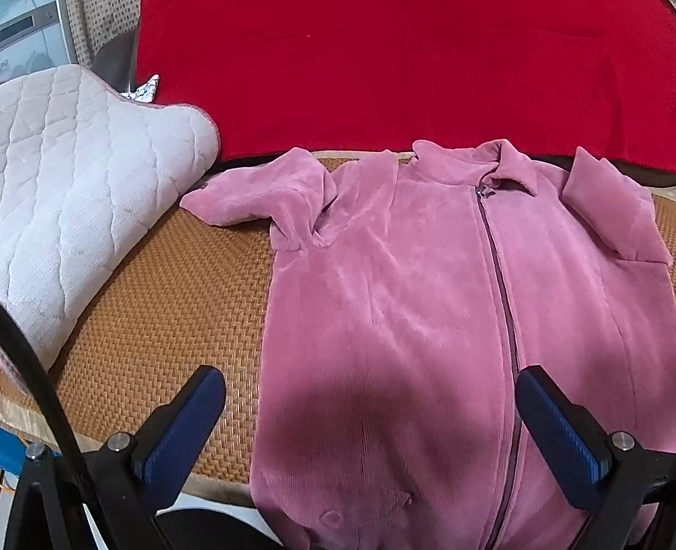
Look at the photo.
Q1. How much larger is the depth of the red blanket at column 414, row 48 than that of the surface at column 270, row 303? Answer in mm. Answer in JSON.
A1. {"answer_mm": 187}

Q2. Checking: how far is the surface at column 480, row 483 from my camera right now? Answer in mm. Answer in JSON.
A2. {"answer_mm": 191}

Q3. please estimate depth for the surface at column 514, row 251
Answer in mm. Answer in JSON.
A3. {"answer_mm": 319}

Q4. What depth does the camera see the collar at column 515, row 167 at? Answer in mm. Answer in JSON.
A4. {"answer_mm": 394}

